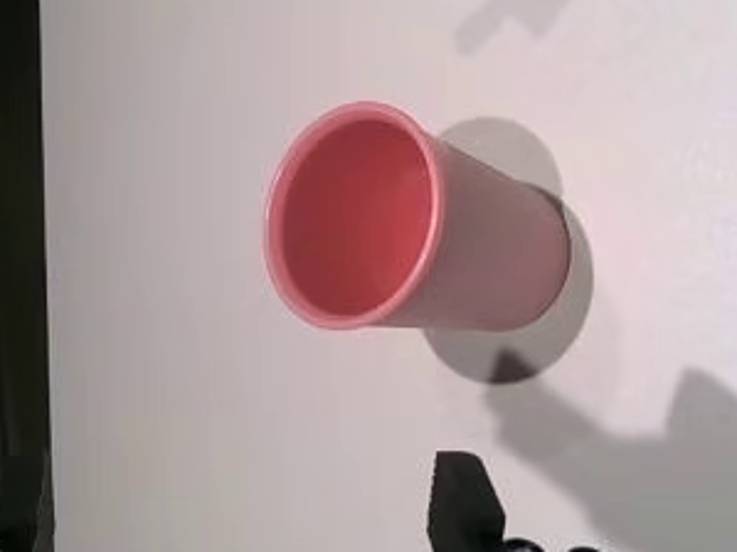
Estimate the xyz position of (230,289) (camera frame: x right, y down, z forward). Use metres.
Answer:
(-0.063, 0.006, 0.440)

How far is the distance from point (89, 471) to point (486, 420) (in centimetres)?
23.8

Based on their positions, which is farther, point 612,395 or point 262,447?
point 262,447

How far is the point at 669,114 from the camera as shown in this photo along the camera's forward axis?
0.32 metres

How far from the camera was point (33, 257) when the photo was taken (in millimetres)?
1148

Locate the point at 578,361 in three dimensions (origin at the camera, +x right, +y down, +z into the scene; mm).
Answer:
(65, 27, 326)

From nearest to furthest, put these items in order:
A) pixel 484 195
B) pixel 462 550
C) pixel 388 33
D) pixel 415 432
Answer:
pixel 462 550 → pixel 484 195 → pixel 415 432 → pixel 388 33

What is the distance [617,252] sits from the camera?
323 millimetres

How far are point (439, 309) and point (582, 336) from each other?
59mm

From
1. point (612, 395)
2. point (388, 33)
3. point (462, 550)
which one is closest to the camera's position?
point (462, 550)

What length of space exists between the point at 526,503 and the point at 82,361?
0.889ft

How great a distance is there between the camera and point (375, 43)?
403 mm

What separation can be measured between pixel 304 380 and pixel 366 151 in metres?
0.13

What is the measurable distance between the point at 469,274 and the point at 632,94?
8.9cm

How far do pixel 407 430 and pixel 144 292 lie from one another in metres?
0.18

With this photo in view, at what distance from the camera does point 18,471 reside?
16.7cm

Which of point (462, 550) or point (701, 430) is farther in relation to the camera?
point (701, 430)

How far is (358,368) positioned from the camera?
1.258 ft

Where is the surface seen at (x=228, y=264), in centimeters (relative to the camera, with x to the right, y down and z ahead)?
(-6.5, -0.5, 44.3)

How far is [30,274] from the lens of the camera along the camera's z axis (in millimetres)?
1127

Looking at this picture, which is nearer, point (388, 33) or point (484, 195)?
point (484, 195)

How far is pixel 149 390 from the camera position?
466 mm

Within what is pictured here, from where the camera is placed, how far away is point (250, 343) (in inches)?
16.76
